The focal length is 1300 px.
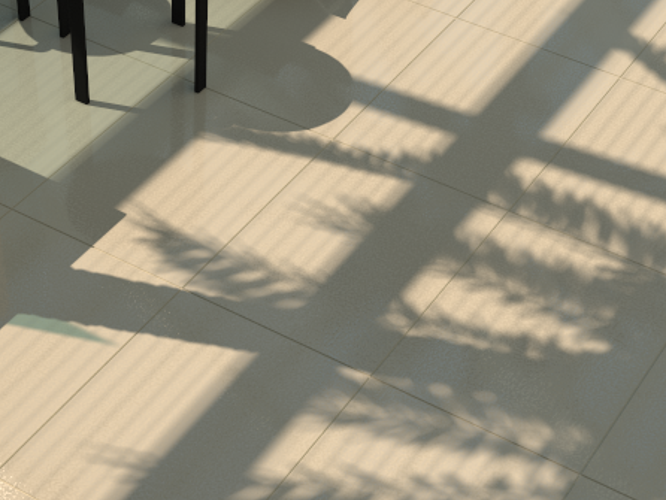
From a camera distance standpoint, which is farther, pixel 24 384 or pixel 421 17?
pixel 421 17

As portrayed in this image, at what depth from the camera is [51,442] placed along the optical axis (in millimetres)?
4396

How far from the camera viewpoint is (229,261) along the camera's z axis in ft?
17.0

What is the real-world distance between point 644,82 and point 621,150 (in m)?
0.53

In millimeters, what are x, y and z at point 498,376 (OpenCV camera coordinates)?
(598, 454, 4829)

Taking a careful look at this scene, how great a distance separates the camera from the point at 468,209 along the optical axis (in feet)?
18.2

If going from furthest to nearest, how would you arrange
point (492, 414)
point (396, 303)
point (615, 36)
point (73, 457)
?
point (615, 36)
point (396, 303)
point (492, 414)
point (73, 457)

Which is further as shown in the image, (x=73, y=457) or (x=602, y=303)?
(x=602, y=303)

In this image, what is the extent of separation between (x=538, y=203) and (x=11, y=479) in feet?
8.21

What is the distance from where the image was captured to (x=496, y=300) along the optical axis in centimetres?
514

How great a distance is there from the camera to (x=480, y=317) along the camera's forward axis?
16.6 ft

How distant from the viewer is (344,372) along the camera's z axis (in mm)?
4777

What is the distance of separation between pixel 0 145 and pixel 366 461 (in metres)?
2.23

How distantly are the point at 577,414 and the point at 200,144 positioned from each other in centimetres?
203

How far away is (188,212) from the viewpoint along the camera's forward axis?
5.40m

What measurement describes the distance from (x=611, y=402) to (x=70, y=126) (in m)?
2.56

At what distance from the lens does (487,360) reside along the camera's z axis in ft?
16.0

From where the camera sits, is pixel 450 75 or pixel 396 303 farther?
pixel 450 75

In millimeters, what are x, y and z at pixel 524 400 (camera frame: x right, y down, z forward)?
(686, 530, 4745)

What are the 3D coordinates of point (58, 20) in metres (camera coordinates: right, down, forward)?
(-1.24, -1.00, 6.23)

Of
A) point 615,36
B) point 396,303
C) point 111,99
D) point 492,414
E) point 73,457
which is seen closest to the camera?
point 73,457

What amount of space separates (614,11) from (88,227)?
288 cm

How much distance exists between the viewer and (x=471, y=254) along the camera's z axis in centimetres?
534
